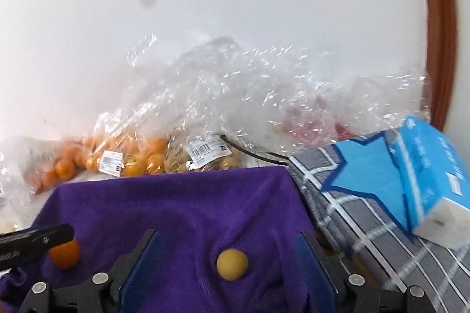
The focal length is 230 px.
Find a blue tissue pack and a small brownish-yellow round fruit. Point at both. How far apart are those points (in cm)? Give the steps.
Blue tissue pack: at (419, 146), depth ≈ 18.4 cm
Small brownish-yellow round fruit: at (233, 262), depth ≈ 17.7 cm
Offset across the image ≈ 23.3 cm
Depth offset = 18.4 − 17.7 = 0.7 cm
Straight-line distance = √(offset across the image² + depth offset²) = √(23.3² + 0.7²) = 23.3 cm
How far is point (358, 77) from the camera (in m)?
0.347
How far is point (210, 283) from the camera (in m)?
0.177
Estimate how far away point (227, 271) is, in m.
0.176
